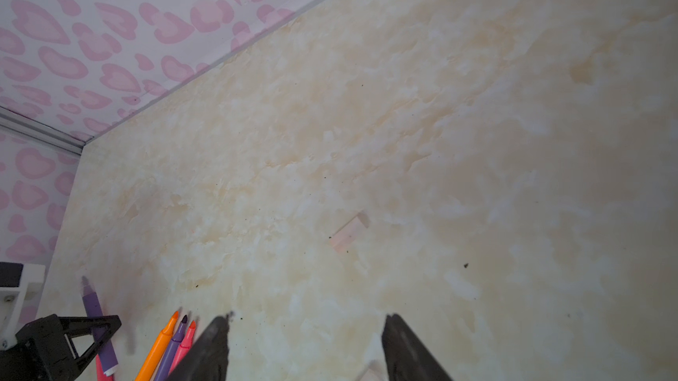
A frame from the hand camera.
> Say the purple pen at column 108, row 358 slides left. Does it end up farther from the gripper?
Yes
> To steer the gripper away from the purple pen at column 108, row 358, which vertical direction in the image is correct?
Up
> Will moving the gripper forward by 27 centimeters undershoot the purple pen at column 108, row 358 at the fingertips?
No
